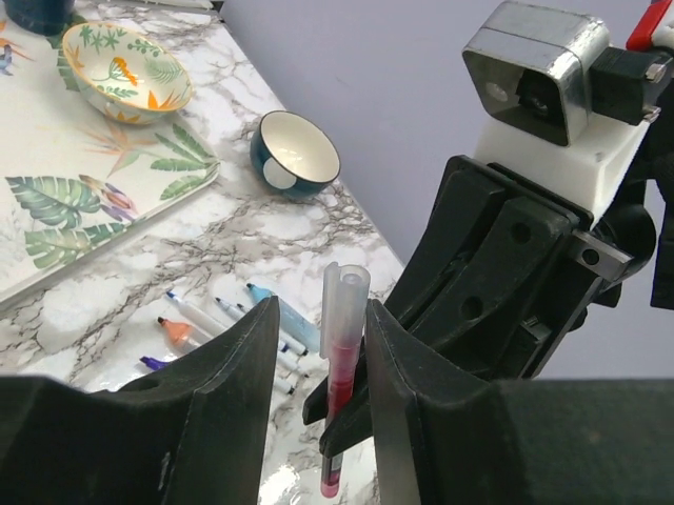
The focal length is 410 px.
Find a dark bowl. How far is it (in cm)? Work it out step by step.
Location: (297, 155)
Edges: (254, 136), (336, 177)
Apparent size = sqrt((336 - 254)**2 + (177 - 136)**2) = 92 px
True size ~ 11.0 cm
Distance = focal length * true size / apparent size = 410 * 11.0 / 92 = 49.0 cm
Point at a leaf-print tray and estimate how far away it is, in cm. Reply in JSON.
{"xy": [53, 117], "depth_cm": 39.7}
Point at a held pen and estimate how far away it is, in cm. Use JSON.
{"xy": [337, 388], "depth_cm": 15.6}
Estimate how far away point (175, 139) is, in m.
0.47
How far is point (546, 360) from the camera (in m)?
0.18
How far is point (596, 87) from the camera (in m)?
0.13
